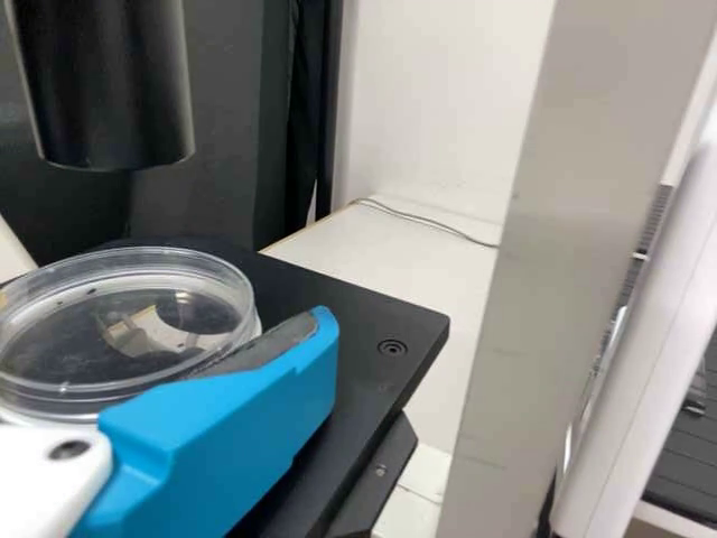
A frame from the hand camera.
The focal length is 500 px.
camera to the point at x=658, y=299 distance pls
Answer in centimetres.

14.7

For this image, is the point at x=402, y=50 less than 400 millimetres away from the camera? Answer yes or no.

no

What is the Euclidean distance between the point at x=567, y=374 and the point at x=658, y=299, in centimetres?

5.1

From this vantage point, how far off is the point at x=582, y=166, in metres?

0.094

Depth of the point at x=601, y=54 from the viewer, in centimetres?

8.5

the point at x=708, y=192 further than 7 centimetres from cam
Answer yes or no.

yes

